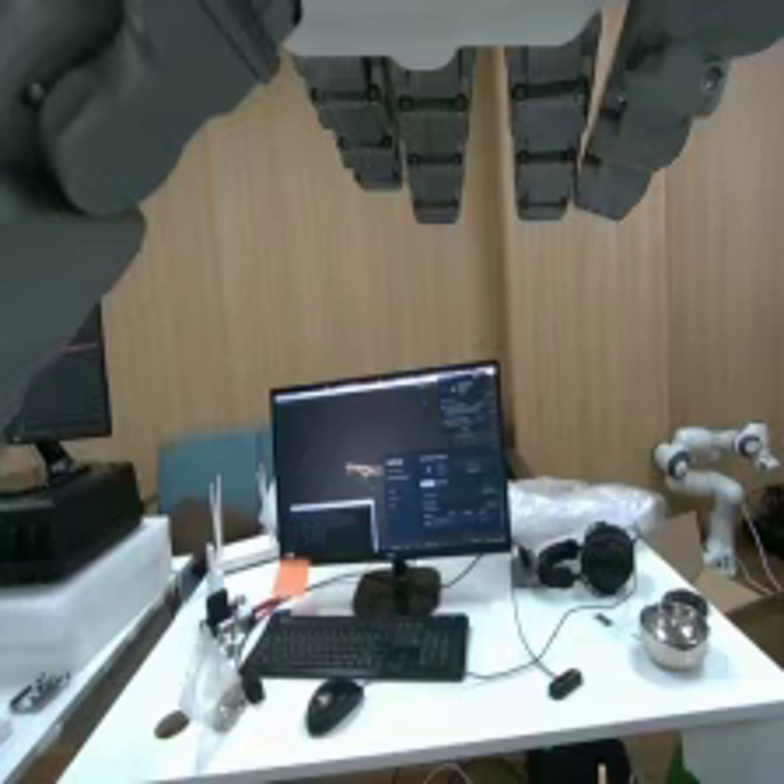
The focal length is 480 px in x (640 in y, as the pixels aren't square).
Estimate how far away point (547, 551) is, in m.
1.155
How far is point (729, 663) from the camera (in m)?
0.830
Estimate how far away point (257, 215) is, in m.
2.772
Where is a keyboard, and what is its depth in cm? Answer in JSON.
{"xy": [358, 645], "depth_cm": 97.5}
